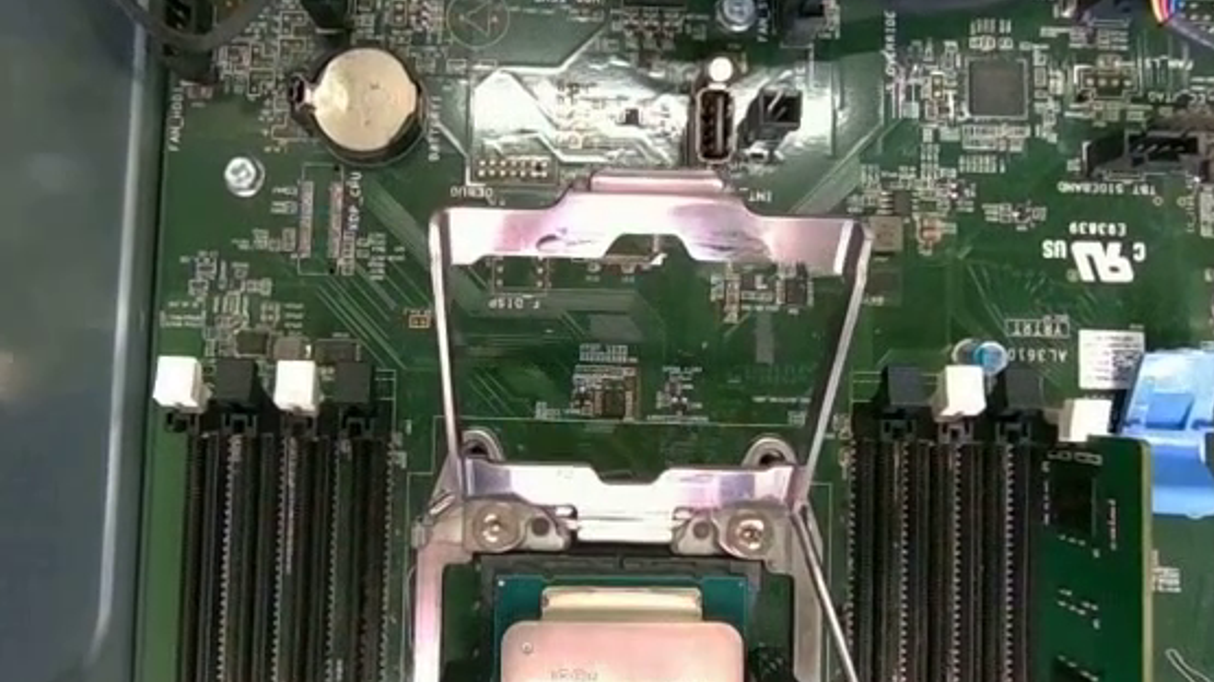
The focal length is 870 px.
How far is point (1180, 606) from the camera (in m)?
0.163
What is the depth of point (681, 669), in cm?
14.5
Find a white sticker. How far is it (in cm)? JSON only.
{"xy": [1110, 355], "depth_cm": 16.6}
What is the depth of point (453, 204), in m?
0.167
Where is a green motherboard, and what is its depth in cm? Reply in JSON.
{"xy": [950, 130], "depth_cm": 16.9}
